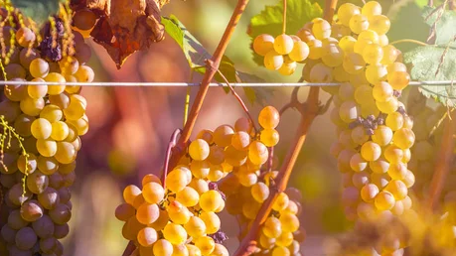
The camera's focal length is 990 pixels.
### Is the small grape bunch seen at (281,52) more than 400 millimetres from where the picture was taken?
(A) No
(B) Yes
B

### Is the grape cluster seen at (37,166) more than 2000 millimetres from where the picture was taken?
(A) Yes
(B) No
B

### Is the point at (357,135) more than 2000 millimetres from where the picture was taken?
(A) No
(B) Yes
A

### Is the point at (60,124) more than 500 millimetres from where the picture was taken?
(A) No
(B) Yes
B

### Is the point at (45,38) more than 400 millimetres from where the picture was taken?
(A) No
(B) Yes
B

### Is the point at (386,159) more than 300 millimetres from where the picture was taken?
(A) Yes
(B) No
A

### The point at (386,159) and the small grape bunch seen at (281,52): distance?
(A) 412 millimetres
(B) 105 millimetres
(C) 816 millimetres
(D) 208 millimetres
B

